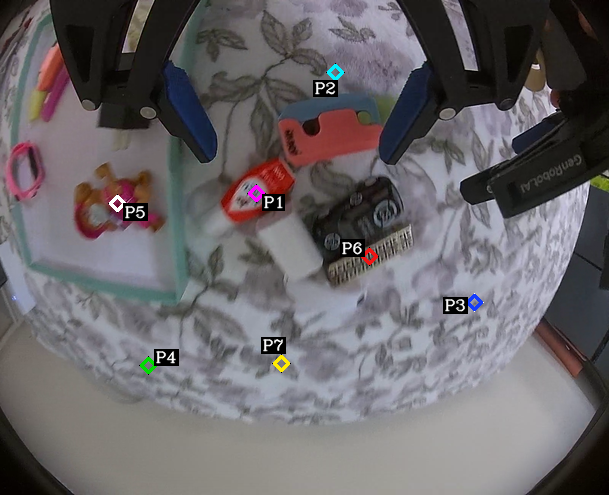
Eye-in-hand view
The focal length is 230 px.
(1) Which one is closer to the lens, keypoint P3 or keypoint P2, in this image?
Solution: Keypoint P2 is closest.
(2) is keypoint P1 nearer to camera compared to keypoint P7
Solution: Yep
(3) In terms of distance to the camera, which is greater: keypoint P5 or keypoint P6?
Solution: Keypoint P6 sits farther back.
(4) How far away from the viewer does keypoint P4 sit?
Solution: 217 millimetres or so.
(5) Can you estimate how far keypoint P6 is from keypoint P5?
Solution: The distance is about 193 millimetres.
